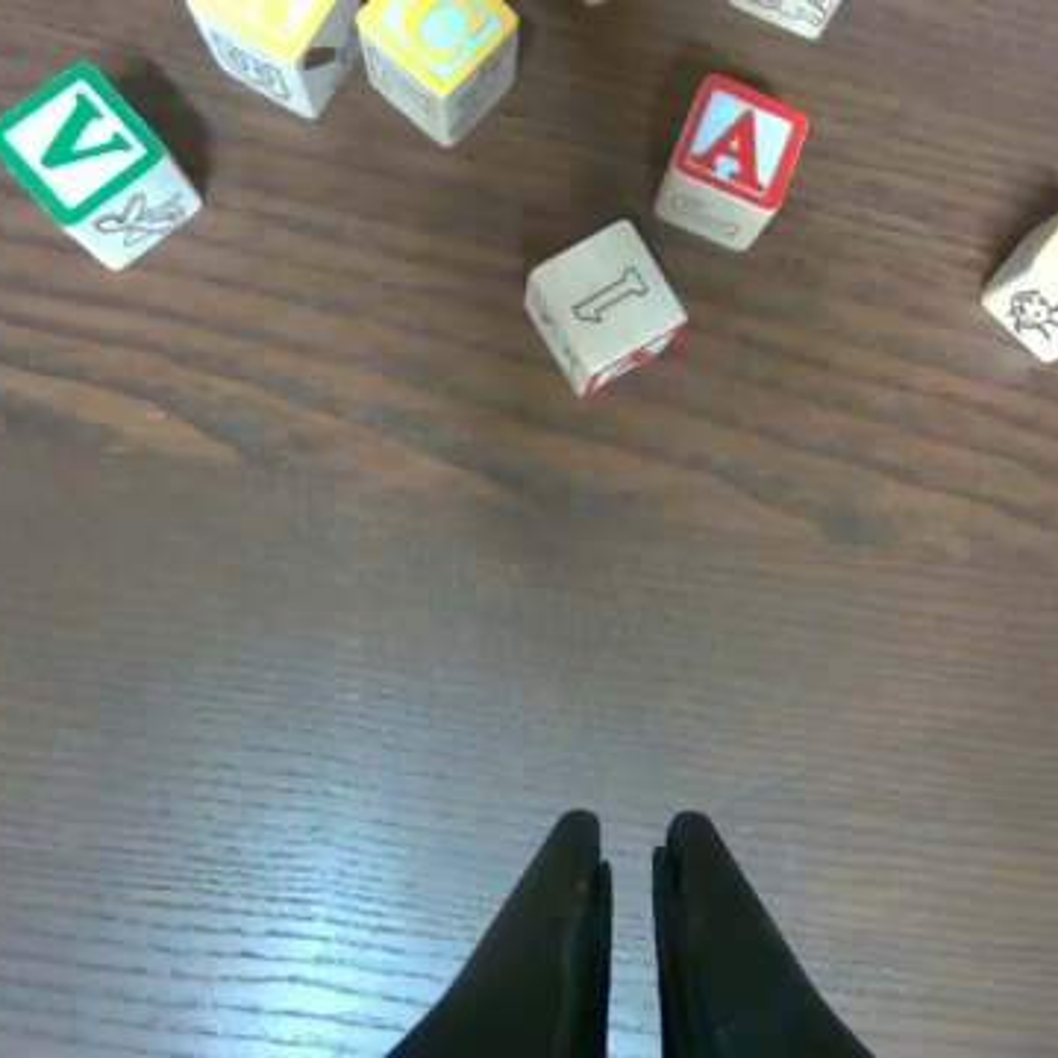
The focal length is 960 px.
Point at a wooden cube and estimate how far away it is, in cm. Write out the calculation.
Pixel: (745, 130)
Edge pixels: (703, 237), (762, 96)
Size in pixels = √((762 - 703)² + (237 - 96)²) = 153 px
Real size ≈ 3.8 cm
Distance from the camera = focal length × real size / size in pixels = 960 × 3.8 / 153 = 23.8 cm
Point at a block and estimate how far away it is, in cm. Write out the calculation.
Pixel: (83, 157)
Edge pixels: (47, 209), (144, 125)
Size in pixels = √((144 - 47)² + (209 - 125)²) = 128 px
Real size ≈ 3.0 cm
Distance from the camera = focal length × real size / size in pixels = 960 × 3.0 / 128 = 22.5 cm
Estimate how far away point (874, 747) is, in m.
0.271
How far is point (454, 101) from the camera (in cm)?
24.0
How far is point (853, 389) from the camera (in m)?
0.276
